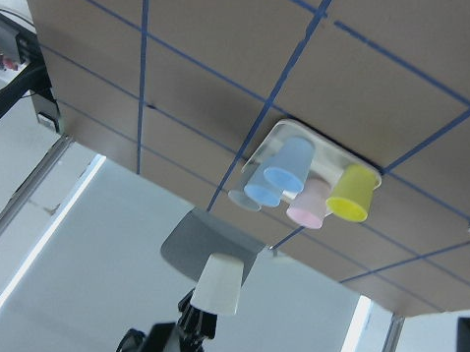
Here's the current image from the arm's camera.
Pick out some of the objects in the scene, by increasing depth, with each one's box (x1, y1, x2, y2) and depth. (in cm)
- yellow plastic cup: [326, 164, 377, 222], 77.9 cm
- light blue plastic cup: [264, 137, 315, 193], 79.1 cm
- white plastic tray: [242, 119, 382, 203], 86.1 cm
- light blue plastic cup: [244, 157, 283, 207], 89.7 cm
- pink plastic cup: [286, 178, 331, 229], 90.1 cm

